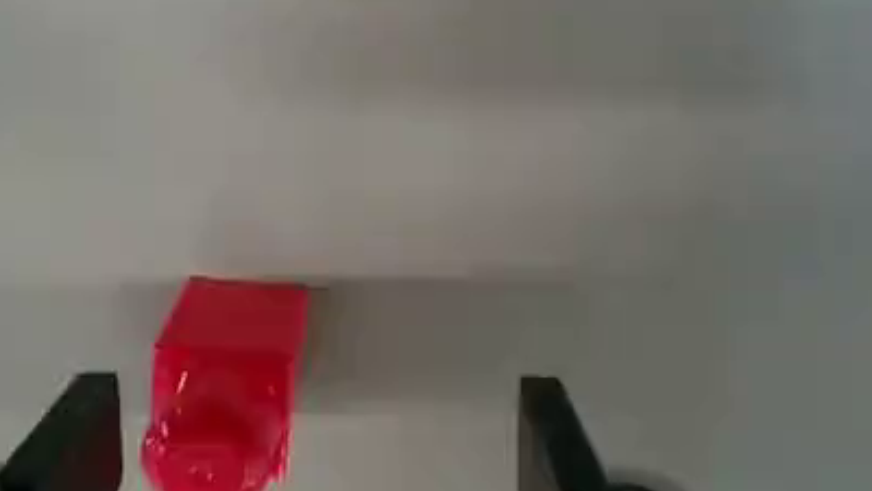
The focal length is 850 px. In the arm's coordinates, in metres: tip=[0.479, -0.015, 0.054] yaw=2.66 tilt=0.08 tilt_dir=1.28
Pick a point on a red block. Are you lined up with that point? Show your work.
Red block: at (225, 422)
Spot straight below the gripper: (335, 281)
Error right in the image ≈ -0.021 m
Error up in the image ≈ -0.010 m
Image right, in the arm's axes = (cos(yaw), sin(yaw)) = (cos(2.66), sin(2.66)) = (-0.886, 0.463)
Image up, in the arm's axes = (-sin(yaw), cos(yaw)) = (-0.463, -0.886)
Move = error right · image right + error up · image up = -0.021 · (-0.886, 0.463) + (-0.010) · (-0.463, -0.886) = (0.023, -0.001) m
New position = tip + move = (0.479, -0.015) + (0.023, -0.001) = (0.502, -0.016) m
Length of the move = √(0.023² + (-0.001)²) = 0.023 m
Lined up (within 0.02 m)? 0.023 ≥ 0.02, so no
